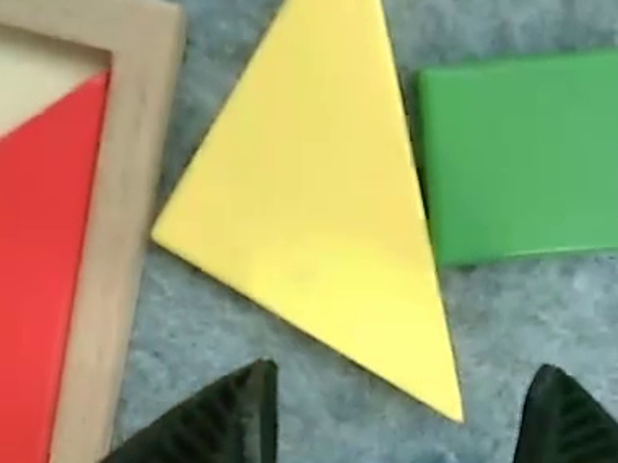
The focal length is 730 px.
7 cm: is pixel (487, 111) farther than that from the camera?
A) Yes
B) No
A
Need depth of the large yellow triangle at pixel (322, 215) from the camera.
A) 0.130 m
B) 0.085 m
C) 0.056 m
A
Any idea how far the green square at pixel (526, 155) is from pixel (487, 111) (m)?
0.010 m
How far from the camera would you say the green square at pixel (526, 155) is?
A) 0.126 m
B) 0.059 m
A
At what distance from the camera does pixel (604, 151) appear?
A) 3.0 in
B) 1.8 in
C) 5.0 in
C
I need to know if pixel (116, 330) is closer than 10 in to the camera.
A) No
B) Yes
B
